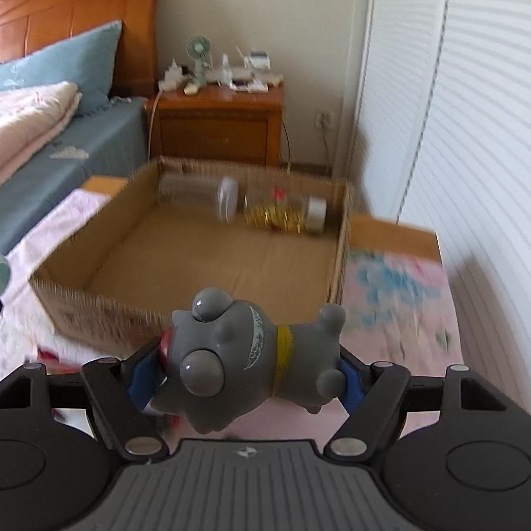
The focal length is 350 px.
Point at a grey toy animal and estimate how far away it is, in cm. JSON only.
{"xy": [226, 358], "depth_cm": 10.5}
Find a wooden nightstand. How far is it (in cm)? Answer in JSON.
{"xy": [218, 123], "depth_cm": 110.7}
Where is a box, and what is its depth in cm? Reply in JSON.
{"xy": [109, 289], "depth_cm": 33.3}
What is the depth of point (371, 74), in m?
1.112
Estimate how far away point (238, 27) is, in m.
1.191
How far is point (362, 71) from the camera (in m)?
1.205
